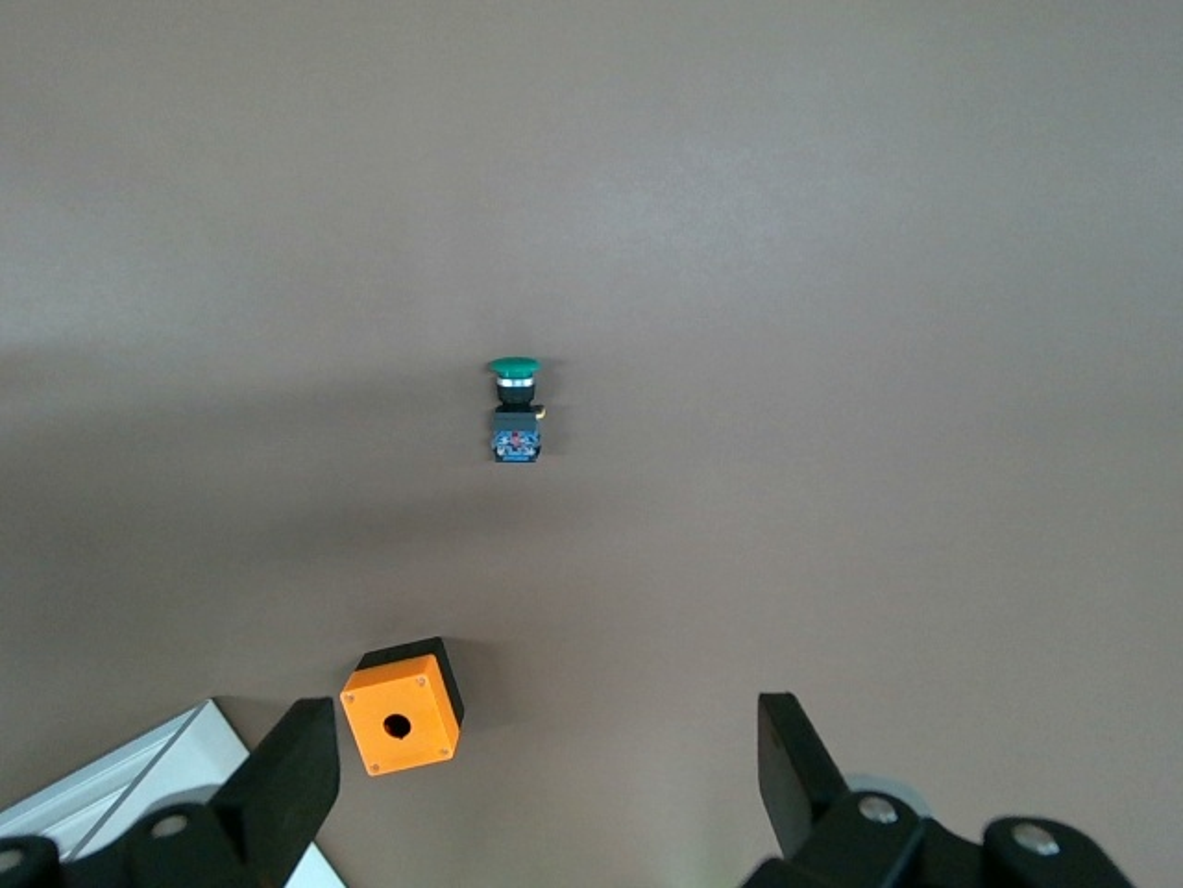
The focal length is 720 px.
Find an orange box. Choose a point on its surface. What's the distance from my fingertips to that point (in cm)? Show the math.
Where the fingertips would meet: pixel (548, 707), depth ≈ 16.4 cm
Orange box: pixel (400, 698), depth ≈ 56.2 cm
Forward = object depth − fingertip depth = 56.2 − 16.4 = 39.8 cm
Right of the fingertips ≈ -14.3 cm
Down from the fingertips ≈ 13.8 cm
Total distance = √(forward² + right² + down²) = √(39.8² + (-14.3)² + 13.8²) = 44.5 cm
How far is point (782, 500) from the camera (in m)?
0.595
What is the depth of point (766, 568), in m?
0.609
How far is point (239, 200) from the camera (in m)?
0.533
